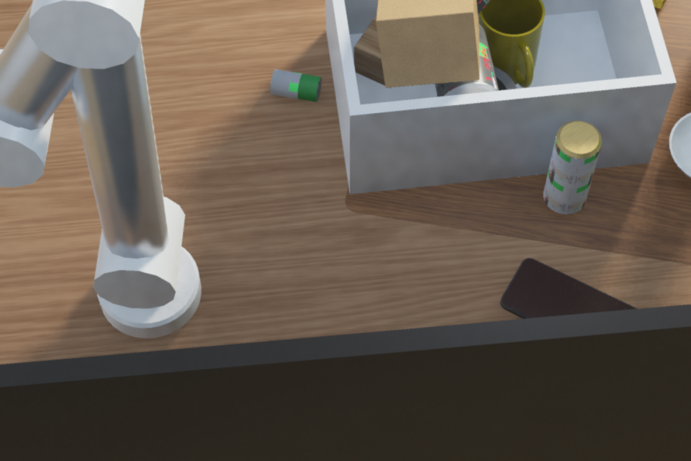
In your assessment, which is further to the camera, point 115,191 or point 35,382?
point 115,191

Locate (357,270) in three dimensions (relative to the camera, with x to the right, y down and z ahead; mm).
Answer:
(14, 48, 1693)

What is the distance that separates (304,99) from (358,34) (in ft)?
0.432

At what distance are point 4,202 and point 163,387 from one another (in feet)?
2.226

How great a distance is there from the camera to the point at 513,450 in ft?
4.407

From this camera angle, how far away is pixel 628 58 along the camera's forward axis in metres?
1.766

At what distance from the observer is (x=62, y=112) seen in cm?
181.1

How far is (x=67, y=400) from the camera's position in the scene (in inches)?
45.15

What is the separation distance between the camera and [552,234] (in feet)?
5.632

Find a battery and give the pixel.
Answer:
(295, 85)

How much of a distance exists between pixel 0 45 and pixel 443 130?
626 mm

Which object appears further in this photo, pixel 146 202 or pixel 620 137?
pixel 620 137

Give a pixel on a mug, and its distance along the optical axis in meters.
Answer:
[514, 47], 1.758 meters

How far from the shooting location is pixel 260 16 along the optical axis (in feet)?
6.201

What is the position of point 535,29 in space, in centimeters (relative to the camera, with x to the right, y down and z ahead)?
(23.6, -25.0, 174.4)

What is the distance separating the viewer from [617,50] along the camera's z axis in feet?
5.936

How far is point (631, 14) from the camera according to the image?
172.8 centimetres

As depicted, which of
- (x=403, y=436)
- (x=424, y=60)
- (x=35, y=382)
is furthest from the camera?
(x=424, y=60)
